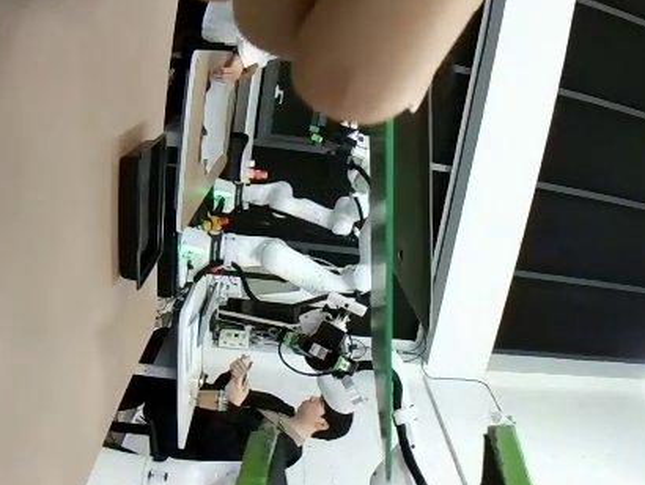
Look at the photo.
Q: Now determine: the spot at pixel [441, 323] or the spot at pixel [490, 25], which is farther from the camera?
A: Depth comparison of the spot at pixel [441, 323] and the spot at pixel [490, 25]: the farther is the spot at pixel [441, 323].
Q: Is the spot at pixel [153, 38] at less than 0.5 m from the camera?
A: no
Q: am i right that the spot at pixel [221, 482] is further from camera than the spot at pixel [77, 139]
A: yes
Q: Camera-to-spot at pixel [601, 362] range? Use meters.
A: The z-distance from the camera to the spot at pixel [601, 362] is 5.54 m.
Q: Find the depth of the spot at pixel [485, 263]. Use meters.
A: The range from the camera to the spot at pixel [485, 263] is 4.92 m.
